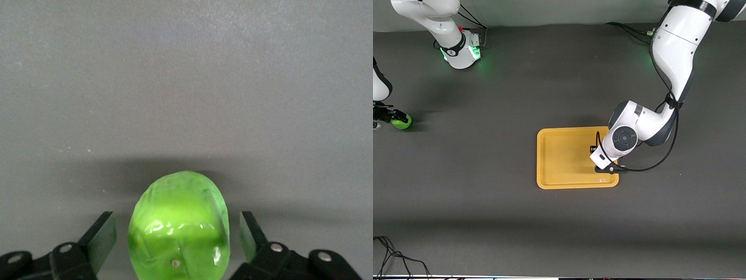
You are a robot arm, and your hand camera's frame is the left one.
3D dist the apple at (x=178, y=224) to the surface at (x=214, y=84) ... 9.8cm
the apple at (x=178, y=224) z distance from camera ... 11.7cm
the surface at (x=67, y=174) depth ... 18.2cm
